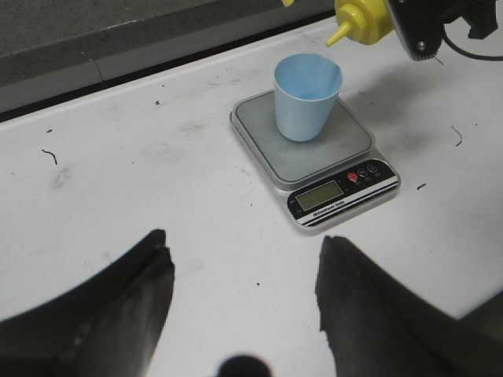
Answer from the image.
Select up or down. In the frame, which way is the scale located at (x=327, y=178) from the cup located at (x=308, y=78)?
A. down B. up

A. down

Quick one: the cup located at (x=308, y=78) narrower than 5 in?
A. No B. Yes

B. Yes

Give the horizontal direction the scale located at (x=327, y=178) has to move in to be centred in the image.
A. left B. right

A. left

